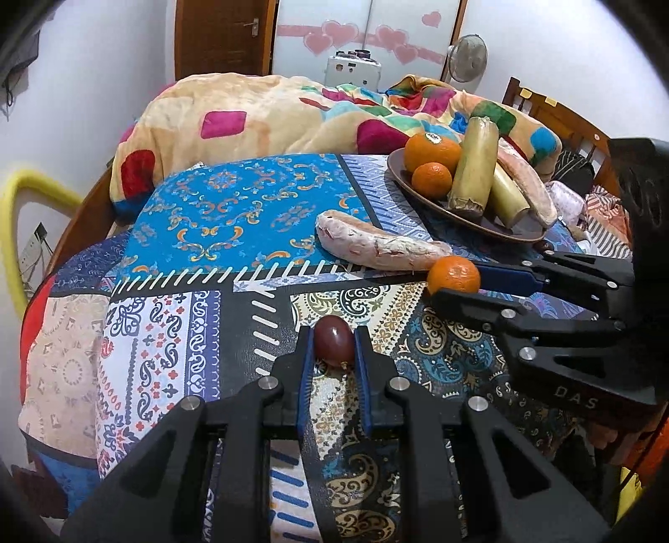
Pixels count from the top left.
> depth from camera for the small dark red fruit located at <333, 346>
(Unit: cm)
Around 11.4 centimetres
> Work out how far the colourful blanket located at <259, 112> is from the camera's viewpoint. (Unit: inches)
Around 17.4 inches
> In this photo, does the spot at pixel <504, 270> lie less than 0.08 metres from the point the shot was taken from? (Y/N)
N
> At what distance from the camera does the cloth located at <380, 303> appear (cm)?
Around 15.0 centimetres
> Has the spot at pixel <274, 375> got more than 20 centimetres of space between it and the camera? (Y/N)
N
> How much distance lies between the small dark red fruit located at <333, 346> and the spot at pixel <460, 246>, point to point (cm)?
Around 14.4 centimetres
